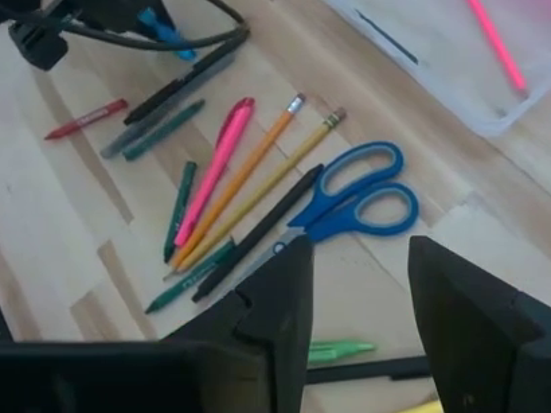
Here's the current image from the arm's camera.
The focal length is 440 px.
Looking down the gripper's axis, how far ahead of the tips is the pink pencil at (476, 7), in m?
Estimated 0.292 meters.
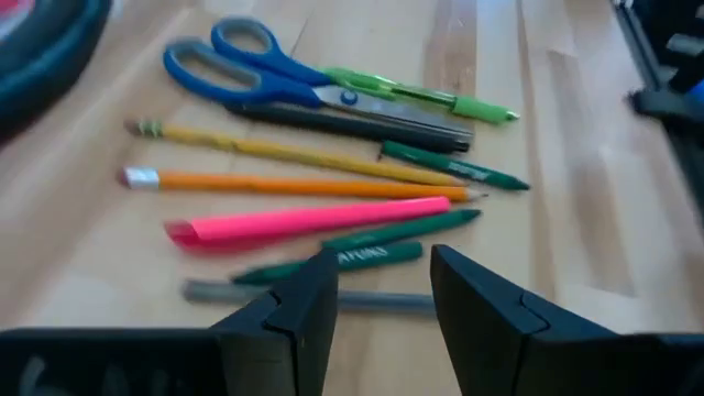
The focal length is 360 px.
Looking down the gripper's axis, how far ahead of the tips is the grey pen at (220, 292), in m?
Estimated 0.032 meters.
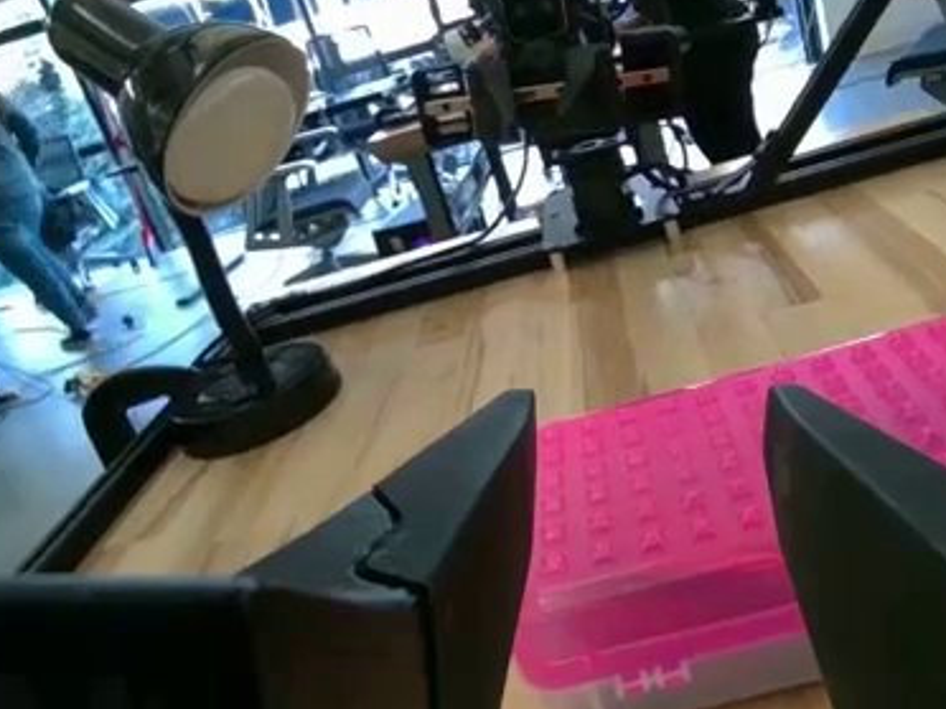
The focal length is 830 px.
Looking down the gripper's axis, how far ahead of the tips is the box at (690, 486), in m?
Estimated 0.160 meters.
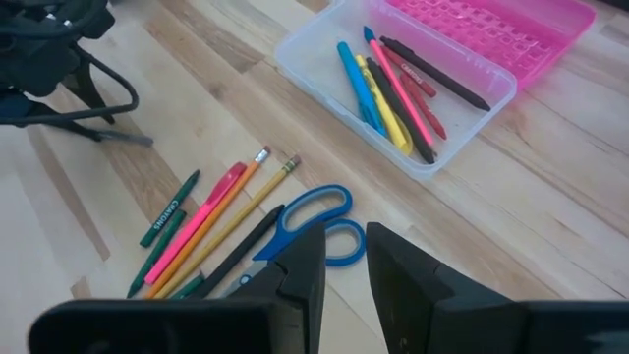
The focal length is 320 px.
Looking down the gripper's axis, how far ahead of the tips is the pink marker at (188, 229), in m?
Estimated 0.161 meters.
